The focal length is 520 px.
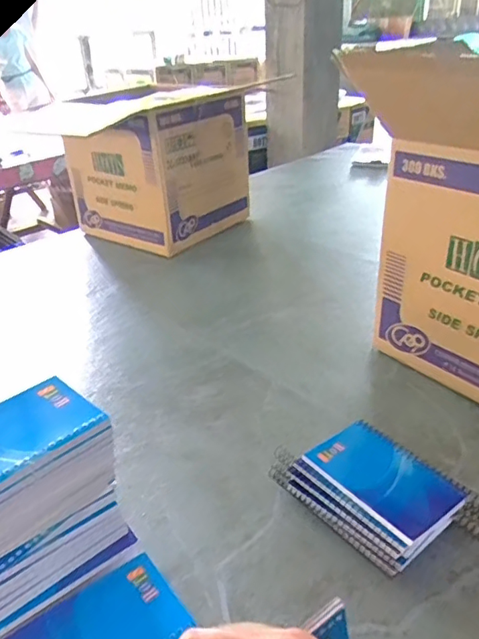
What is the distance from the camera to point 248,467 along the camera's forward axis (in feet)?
1.872

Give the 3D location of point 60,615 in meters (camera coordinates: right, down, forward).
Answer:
(-0.132, 0.219, 0.387)

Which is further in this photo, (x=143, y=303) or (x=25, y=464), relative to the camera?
(x=143, y=303)

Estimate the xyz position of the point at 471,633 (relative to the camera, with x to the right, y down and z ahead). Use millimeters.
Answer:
(182, 247, 412)

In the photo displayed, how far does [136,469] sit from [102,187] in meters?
0.779

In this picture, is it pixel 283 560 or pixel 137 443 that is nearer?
pixel 283 560

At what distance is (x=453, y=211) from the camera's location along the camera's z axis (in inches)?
22.17

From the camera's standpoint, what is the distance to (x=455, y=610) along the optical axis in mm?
429

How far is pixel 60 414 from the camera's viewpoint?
0.382 metres

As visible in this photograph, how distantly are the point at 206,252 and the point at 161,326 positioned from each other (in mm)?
330

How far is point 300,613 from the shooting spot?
431 mm

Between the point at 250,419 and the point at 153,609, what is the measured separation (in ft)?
0.914

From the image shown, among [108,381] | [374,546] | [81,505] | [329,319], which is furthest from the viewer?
[329,319]

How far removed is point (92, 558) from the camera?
41.2cm

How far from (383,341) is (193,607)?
0.423m

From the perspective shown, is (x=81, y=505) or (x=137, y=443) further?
(x=137, y=443)

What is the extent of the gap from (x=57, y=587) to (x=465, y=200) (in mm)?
517

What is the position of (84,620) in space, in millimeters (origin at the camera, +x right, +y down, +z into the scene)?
(-114, 220, 383)

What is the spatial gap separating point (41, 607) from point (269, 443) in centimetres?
28.4

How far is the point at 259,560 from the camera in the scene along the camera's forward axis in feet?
1.567

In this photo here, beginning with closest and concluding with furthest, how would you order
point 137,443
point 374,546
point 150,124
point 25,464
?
point 25,464 < point 374,546 < point 137,443 < point 150,124

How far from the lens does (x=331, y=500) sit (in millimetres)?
486

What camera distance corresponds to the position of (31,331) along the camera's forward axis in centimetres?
160.3
